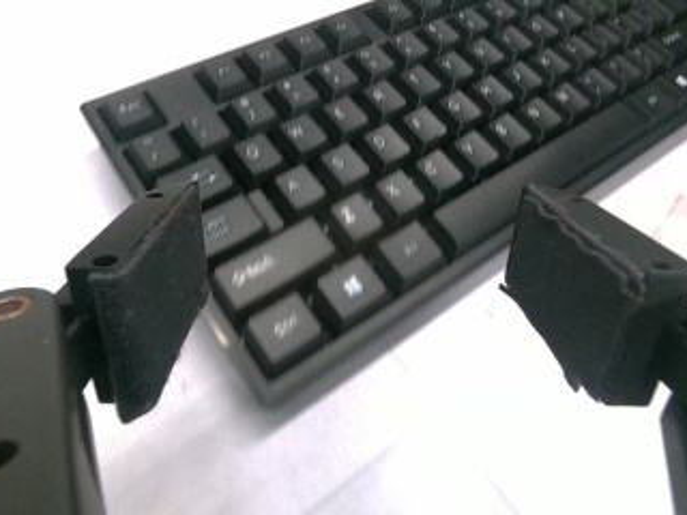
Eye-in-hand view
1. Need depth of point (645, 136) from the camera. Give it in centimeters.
19.9 centimeters
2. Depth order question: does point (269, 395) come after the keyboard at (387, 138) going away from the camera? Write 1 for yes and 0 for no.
0
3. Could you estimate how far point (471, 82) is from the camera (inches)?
7.8 inches
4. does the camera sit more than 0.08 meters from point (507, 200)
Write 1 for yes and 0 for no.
1
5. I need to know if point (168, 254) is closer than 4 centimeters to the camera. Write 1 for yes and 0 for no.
0
